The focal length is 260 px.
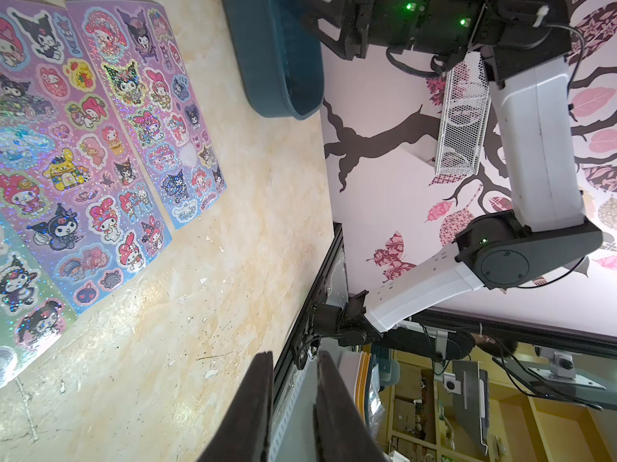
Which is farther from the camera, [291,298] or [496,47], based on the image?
[291,298]

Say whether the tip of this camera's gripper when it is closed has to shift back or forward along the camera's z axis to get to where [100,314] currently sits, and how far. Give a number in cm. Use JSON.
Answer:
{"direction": "forward", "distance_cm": 8.3}

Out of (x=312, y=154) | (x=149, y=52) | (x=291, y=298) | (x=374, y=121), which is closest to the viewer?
(x=149, y=52)

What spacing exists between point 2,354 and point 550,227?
1.611ft

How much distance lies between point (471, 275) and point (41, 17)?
0.471 m

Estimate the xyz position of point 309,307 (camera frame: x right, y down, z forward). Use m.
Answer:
(0.000, 0.155, 0.570)

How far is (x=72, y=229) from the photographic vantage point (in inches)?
6.19

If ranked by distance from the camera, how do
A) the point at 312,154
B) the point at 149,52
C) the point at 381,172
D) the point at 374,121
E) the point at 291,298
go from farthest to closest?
the point at 381,172
the point at 374,121
the point at 312,154
the point at 291,298
the point at 149,52

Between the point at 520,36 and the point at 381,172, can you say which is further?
the point at 381,172

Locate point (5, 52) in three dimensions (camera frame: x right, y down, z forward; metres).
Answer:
(-0.161, -0.089, 0.121)

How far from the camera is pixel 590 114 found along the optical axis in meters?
0.537

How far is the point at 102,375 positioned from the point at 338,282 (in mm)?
682

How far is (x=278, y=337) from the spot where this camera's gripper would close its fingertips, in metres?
0.386

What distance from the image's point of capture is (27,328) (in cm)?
14.0

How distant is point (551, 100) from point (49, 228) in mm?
439

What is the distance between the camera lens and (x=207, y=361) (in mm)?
290

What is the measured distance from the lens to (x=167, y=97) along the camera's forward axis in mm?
217

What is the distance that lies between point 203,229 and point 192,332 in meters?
0.102

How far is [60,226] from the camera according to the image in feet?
0.497

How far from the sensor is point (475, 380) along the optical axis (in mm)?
782

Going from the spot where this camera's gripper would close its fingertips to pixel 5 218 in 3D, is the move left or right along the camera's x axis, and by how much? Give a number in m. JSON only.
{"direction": "left", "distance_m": 0.159}

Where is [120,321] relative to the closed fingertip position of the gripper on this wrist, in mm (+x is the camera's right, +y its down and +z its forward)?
(-140, 19, 96)

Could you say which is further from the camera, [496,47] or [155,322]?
[496,47]

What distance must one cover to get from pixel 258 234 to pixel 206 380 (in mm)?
183

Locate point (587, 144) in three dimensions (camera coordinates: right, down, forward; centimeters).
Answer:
(56.0, -16.5, 56.0)

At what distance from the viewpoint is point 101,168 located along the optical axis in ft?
0.557

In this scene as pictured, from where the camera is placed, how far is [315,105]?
0.392 meters
